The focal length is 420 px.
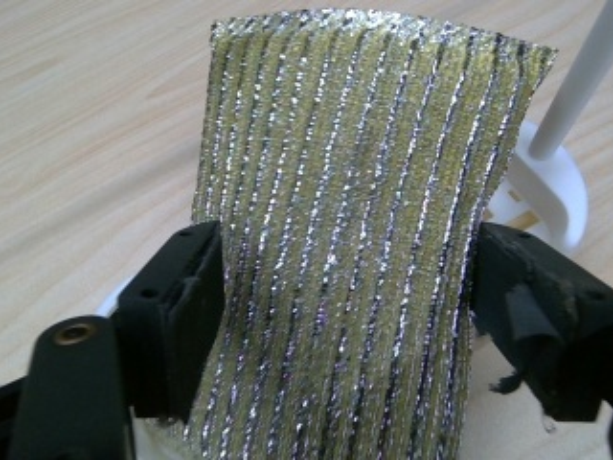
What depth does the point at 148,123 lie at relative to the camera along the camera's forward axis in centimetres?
19.4

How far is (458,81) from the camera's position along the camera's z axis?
0.083 meters

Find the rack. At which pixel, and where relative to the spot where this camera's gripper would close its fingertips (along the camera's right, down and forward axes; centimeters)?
(567, 192), offset (6.5, -1.8, 0.6)

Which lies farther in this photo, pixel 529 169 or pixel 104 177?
pixel 104 177

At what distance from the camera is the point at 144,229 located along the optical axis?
0.174 m

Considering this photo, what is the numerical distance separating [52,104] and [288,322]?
0.190m

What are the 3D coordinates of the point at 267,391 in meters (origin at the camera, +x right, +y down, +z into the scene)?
(-0.009, 0.036, 0.091)

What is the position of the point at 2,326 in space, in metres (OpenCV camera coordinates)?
(-0.123, 0.039, 0.168)

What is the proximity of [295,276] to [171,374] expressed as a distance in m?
0.033

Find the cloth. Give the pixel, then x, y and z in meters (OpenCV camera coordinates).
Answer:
[357,144], at (0.011, -0.018, 0.088)

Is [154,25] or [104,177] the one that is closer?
[104,177]

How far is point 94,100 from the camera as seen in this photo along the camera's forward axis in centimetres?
20.5

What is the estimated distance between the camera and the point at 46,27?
0.759ft

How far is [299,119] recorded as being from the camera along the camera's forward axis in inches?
3.57

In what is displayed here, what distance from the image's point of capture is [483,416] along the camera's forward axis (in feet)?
0.418

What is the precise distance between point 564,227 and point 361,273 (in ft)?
0.232

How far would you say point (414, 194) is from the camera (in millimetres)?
86

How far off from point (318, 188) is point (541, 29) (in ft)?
0.501

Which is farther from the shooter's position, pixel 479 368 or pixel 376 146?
pixel 479 368
